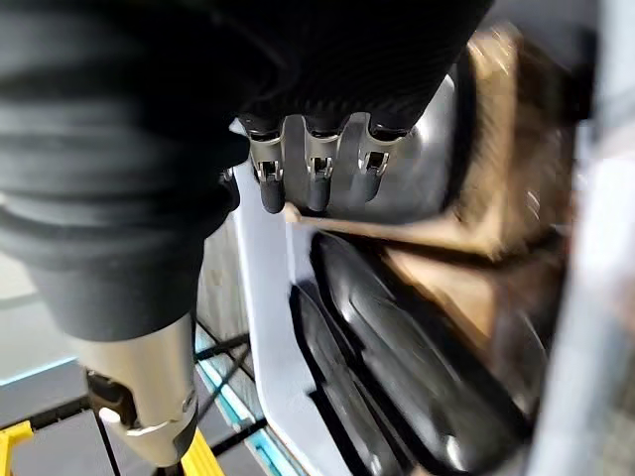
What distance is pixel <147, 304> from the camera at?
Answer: 65 millimetres
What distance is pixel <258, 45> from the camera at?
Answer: 52 millimetres
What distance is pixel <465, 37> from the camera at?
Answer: 68 millimetres
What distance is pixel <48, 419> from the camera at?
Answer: 764 millimetres
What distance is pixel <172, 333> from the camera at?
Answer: 73 millimetres
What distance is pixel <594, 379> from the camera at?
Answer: 151 millimetres
